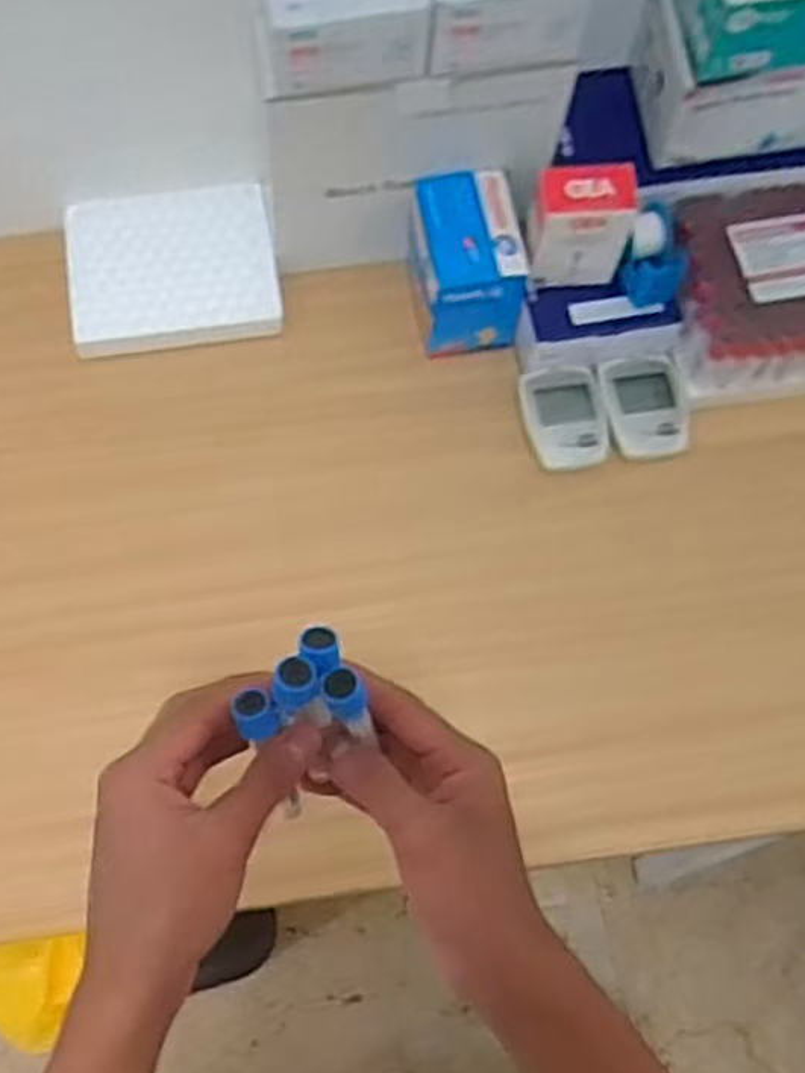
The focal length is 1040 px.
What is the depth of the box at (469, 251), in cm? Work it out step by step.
Endpoints: (457, 171), (482, 351)
Real span ~ 14.1 cm
Span in the image = sqrt((482 - 457)**2 + (351 - 171)**2) = 182 px
Distance = focal length * real span / span in the image = 1040 * 14.1 / 182 = 80.6 cm
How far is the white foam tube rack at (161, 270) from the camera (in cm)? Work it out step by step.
Endpoints: (67, 282), (275, 255)
Real span ~ 17.3 cm
Span in the image = sqrt((275 - 67)**2 + (282 - 255)**2) = 210 px
Distance = focal length * real span / span in the image = 1040 * 17.3 / 210 = 85.7 cm
